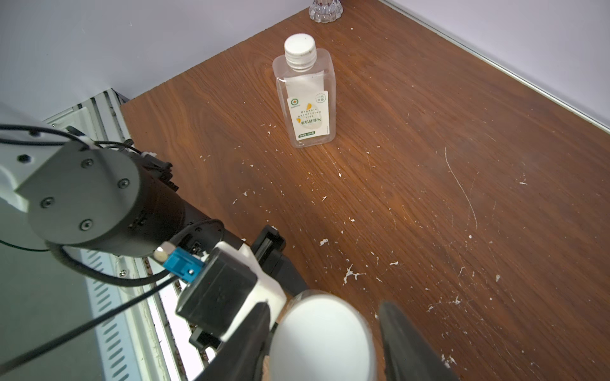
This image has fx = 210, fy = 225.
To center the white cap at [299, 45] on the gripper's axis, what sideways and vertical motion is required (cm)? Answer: left: 2.3, up: 12.2
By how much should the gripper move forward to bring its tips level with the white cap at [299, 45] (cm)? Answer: 25.6
